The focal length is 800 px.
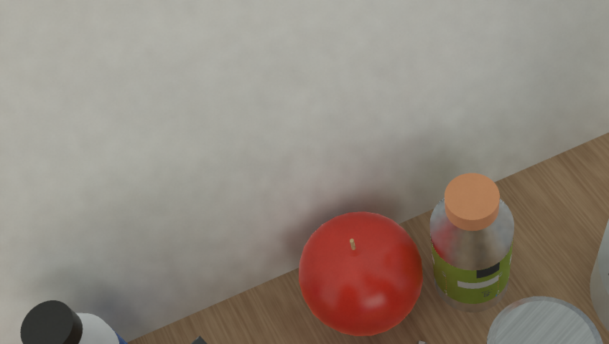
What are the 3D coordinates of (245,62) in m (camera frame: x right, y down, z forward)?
(-0.028, -0.052, 0.381)

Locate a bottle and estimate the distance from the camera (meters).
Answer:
(472,244), 0.454 meters

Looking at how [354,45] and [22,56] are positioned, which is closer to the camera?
[22,56]

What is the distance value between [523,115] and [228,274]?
21.9 centimetres

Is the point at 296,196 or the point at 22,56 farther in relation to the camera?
the point at 296,196

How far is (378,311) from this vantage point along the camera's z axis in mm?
481

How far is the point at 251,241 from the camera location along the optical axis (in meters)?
0.512

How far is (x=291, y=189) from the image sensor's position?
0.482 metres

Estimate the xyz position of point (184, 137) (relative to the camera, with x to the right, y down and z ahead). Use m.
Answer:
(-0.061, -0.018, 0.408)

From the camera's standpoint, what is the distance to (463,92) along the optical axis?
47.0 centimetres

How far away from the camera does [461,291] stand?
50.0 centimetres

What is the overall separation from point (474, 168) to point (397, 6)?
18.8cm

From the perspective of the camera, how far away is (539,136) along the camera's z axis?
54.5cm

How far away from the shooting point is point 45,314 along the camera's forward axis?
438 millimetres

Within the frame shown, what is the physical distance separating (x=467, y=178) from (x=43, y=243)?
9.28 inches

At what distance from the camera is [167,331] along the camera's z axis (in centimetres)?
55.6

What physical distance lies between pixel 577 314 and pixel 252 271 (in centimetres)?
23.3

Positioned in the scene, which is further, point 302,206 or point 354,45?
point 302,206
